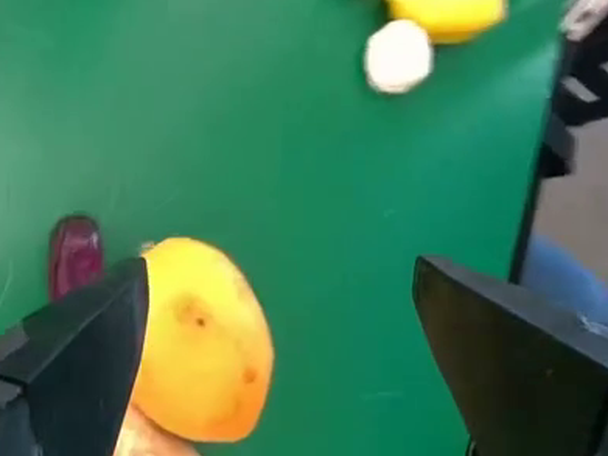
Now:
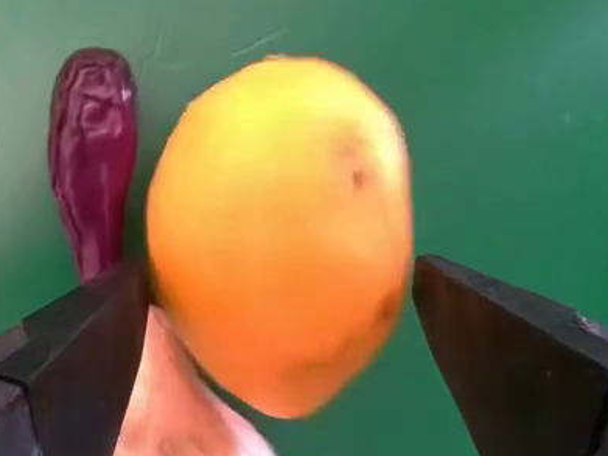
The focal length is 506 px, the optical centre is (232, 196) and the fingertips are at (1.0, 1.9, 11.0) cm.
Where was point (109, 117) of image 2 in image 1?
[85, 258]
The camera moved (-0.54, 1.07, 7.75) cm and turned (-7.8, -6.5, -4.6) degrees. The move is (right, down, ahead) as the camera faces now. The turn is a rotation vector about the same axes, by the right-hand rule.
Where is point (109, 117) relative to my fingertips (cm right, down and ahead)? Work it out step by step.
In image 1: (85, 258)
Lens distortion: small
Without the rotation = (85, 258) rotated by (7.8, 6.5, 4.6) degrees = (145, 179)
Shift in y = 179 − 117 = 62 px
Pixels from centre = 179 − 196 = -17 px
Depth = (focal length × move down − pixels from centre × move ahead) ÷ shift = (506 × 1.07 − (-17) × 7.75) ÷ 62 = (541.42 − (-131.75)) ÷ 62 = 673.17 ÷ 62 = 10.9 cm
Right of the camera = (x − centre x) × depth ÷ focal length = (109 − 232) × 10.9 ÷ 506 = -2.6 cm
Down from the camera = (y − centre y) × depth ÷ focal length = (117 − 196) × 10.9 ÷ 506 = -1.7 cm
Offset = (right, down, depth) − fingertips = (-2.6, -1.7, 10.9) − (1.0, 1.9, 11.0) = (-3.6, -3.6, -0.1) cm
If I closed now, would that point be between the fingertips? no
